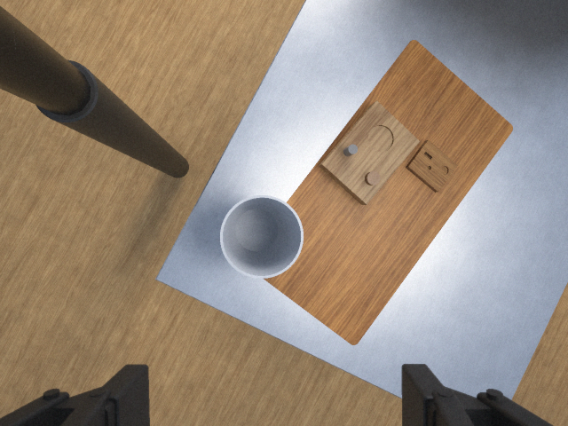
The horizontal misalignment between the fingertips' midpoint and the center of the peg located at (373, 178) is 23 centimeters.
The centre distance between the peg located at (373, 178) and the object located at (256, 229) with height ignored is 20 centimeters.
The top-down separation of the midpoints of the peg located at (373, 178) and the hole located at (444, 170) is 13 centimeters.
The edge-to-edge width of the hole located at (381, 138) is 4 centimeters.
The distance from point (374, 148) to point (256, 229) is 23 centimeters.
